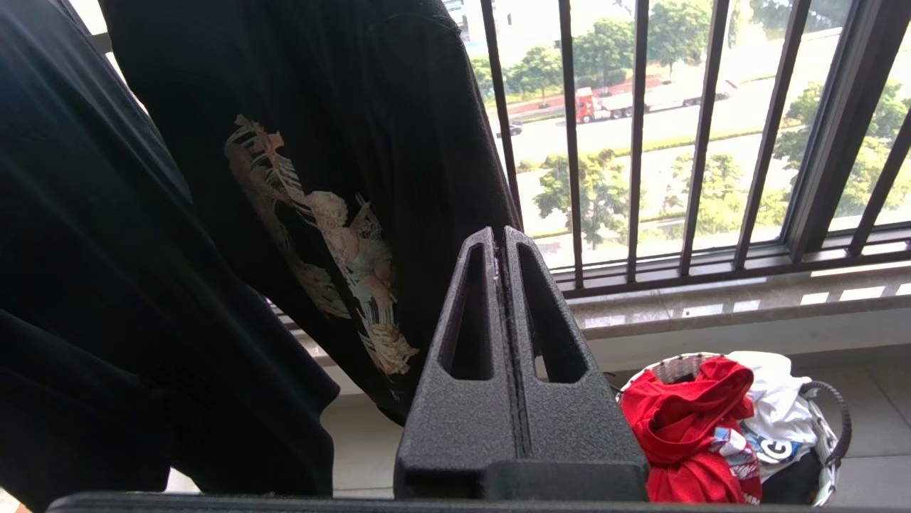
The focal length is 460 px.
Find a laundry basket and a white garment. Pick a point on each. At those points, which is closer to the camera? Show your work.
Laundry basket: at (672, 369), depth ≈ 96.4 cm
White garment: at (779, 433), depth ≈ 81.3 cm
Comparison: 81.3 < 96.4
Closer to the camera: white garment
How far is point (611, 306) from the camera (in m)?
1.182
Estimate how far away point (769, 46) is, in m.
0.813
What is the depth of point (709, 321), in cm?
110.9
